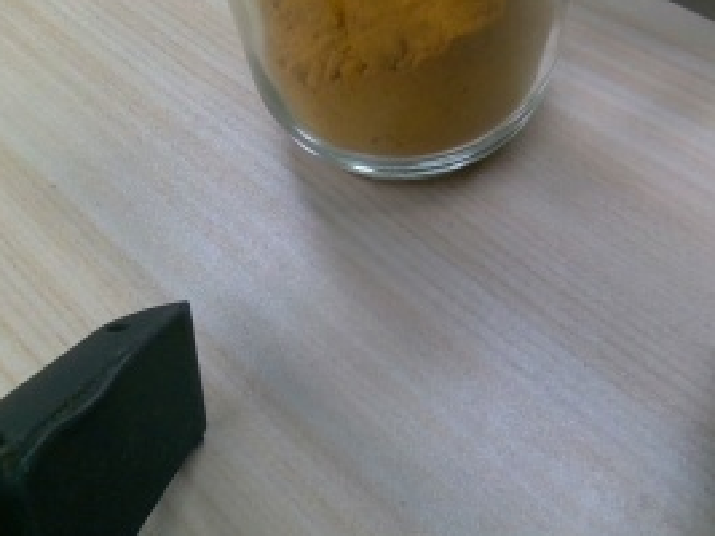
### Which is nearer to us in this shot, the point at (215, 89) or the point at (550, 245)? Reply in plain English.
Looks like the point at (550, 245).

### hey which is further back, the point at (435, 280) or the point at (504, 523)
Reply in plain English.
The more distant is the point at (435, 280).

### The point at (625, 459) is how far from the point at (215, 89)? Reply in plain English.
Roughly 11cm in a straight line.

